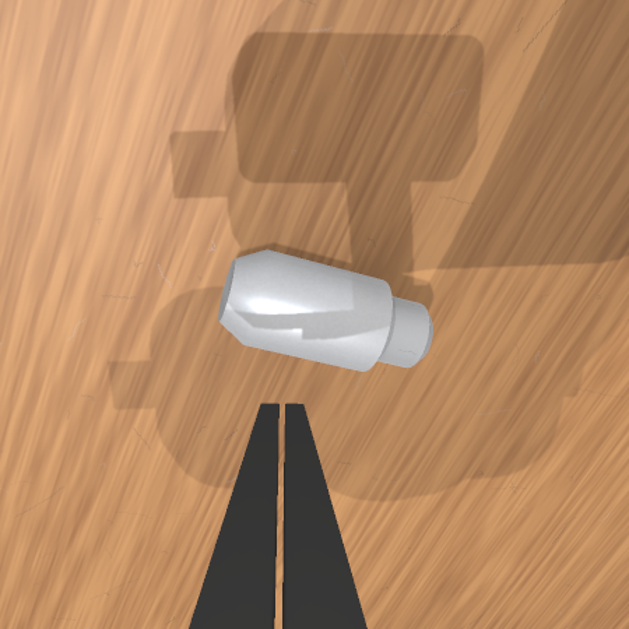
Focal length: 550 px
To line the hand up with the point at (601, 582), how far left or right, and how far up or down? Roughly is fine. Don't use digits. Right twelve centimetres / down twelve centimetres
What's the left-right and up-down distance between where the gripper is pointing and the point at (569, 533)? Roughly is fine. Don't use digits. Right ten centimetres / down nine centimetres
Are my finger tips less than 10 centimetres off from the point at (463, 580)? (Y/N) N
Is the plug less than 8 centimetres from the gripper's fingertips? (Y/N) Y
